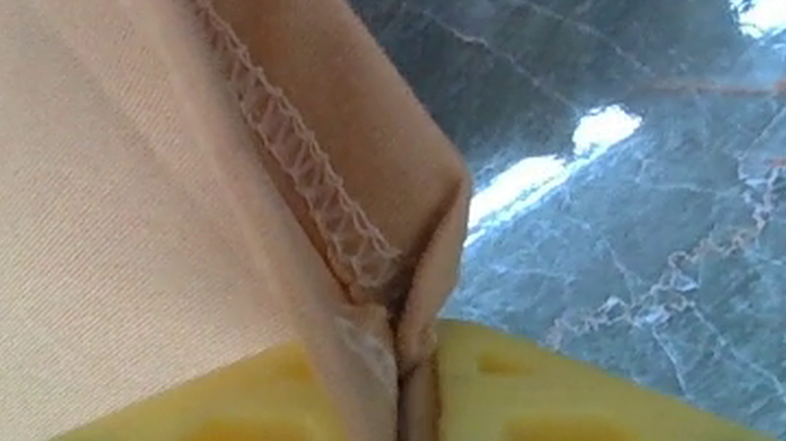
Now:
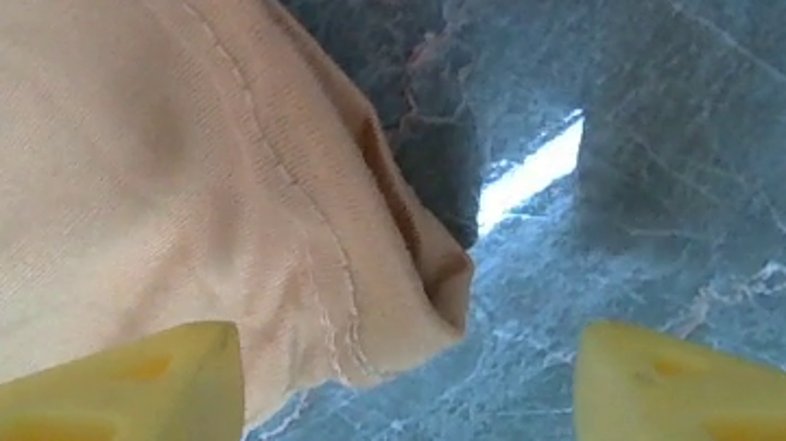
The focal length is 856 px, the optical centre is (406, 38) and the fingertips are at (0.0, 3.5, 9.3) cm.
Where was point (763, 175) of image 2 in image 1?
[604, 223]
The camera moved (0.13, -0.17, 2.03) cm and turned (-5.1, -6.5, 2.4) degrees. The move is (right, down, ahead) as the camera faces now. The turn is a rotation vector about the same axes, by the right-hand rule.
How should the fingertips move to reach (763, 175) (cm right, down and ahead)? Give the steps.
Same point in image 1: (604, 223)
Lens distortion: small
Corrected for the turn = (604, 223) rotated by (5.1, 6.5, -2.4) degrees = (712, 139)
Shift in x = 712 - 763 = -51 px
Pixels from centre = 712 - 406 = 306 px
Depth = (focal length * move right - pixels from centre * move ahead) / shift = (856 * 0.13 - 306 * 2.03) / (-51) = (111.28 - 621.18) / (-51) = -509.9 / (-51) = 10.0 cm
Right of the camera = (x - centre x) * depth / focal length = (763 - 406) * 10.0 / 856 = 4.2 cm
Down from the camera = (y - centre y) * depth / focal length = (175 - 38) * 10.0 / 856 = 1.6 cm
From the fingertips = (right, down, depth) - fingertips = (4.2, 1.6, 10.0) - (0.0, 3.5, 9.3) = (4.2, -1.9, 0.7) cm
Would closing now pinch that exact spot? maybe
